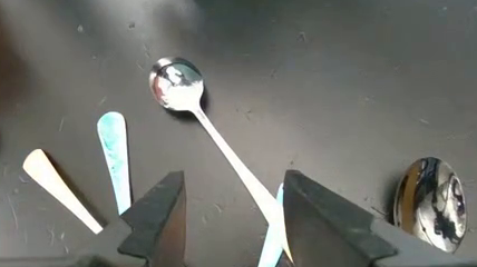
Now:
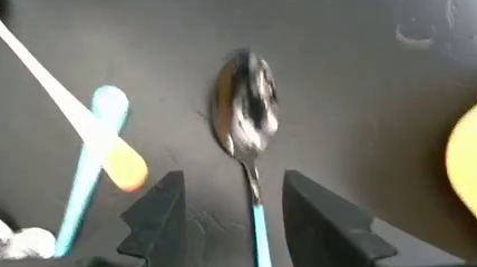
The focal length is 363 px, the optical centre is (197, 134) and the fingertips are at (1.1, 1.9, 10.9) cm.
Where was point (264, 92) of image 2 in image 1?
[452, 206]
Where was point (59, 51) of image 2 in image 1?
[254, 143]
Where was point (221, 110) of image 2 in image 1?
[402, 213]
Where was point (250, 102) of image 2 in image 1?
[435, 212]
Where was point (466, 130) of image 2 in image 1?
out of view
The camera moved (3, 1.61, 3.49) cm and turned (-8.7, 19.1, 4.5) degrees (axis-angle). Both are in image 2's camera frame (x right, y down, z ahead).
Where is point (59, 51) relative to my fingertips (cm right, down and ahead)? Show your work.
In image 1: (254, 143)
Lens distortion: small
Without the rotation = (254, 143) rotated by (8.7, -19.1, -4.5) degrees = (130, 87)
Shift in x = 130 - 59 = 71 px
Pixels from centre = 130 - 197 = -67 px
Depth = (focal length * move right - pixels from centre * move ahead) / shift = (363 * 3 - (-67) * 3.49) / 71 = (1089 - (-233.83)) / 71 = 1322.83 / 71 = 18.6 cm
Right of the camera = (x - centre x) * depth / focal length = (59 - 197) * 18.6 / 363 = -7.1 cm
Down from the camera = (y - centre y) * depth / focal length = (51 - 134) * 18.6 / 363 = -4.3 cm
From the fingertips = (right, down, depth) - fingertips = (-7.1, -4.3, 18.6) - (1.1, 1.9, 10.9) = (-8.2, -6.2, 7.7) cm
Between the fingers? no
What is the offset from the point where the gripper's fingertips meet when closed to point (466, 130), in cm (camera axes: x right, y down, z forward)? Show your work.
In image 1: out of view, so can't triangulate
Estimated depth: about 17.7 cm
Right of the camera: about 13.3 cm
Down from the camera: about -0.2 cm
From the fingertips = (right, down, depth) - fingertips = (13.3, -0.2, 17.7) - (1.1, 1.9, 10.9) = (12.2, -2.1, 6.8) cm
Between the fingers? no
